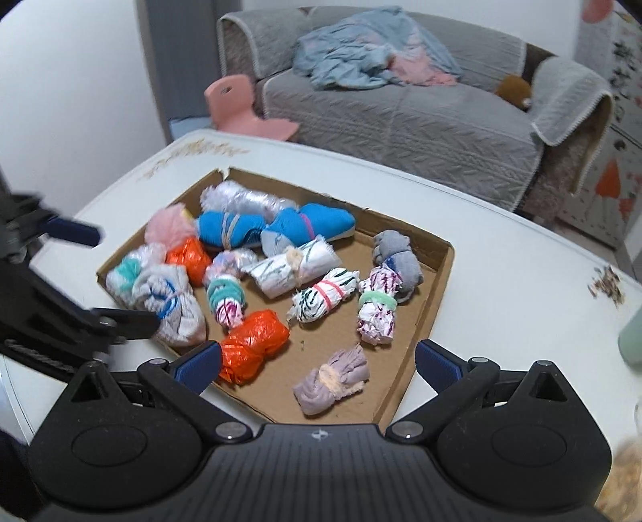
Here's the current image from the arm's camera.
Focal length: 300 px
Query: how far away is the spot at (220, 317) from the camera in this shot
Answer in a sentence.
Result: The camera is 25.3 centimetres from the spot at (220, 317).
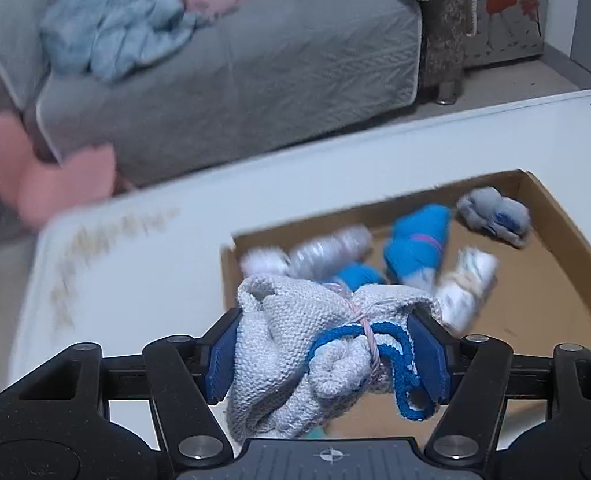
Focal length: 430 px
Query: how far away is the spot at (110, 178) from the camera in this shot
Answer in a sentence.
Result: The camera is 101.7 centimetres from the spot at (110, 178).
